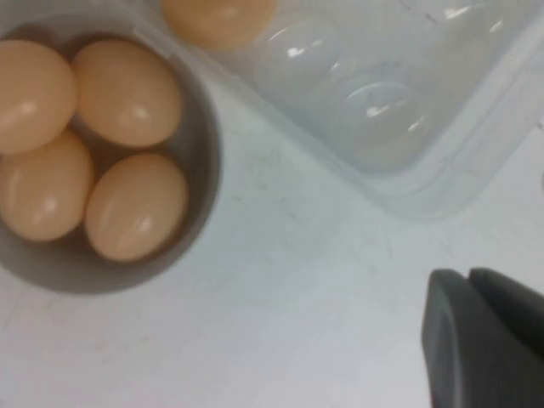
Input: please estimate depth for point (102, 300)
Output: Estimated at 11.4 inches.
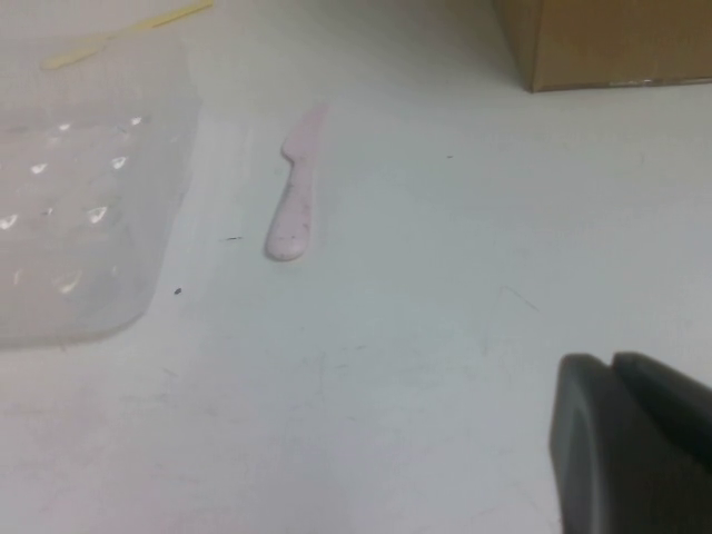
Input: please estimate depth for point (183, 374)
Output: Estimated at 11.6 inches.
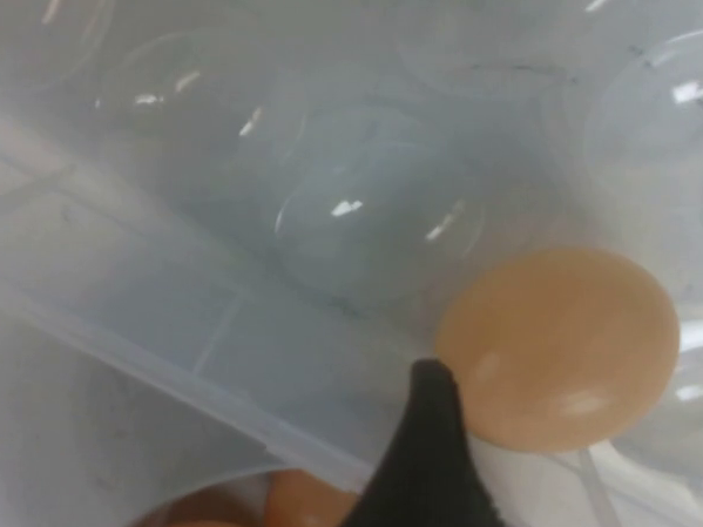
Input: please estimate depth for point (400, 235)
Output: Estimated at 7.0 inches.
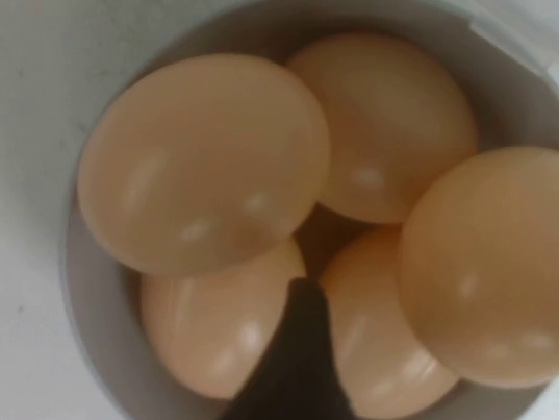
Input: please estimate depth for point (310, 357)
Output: Estimated at 3.2 inches.
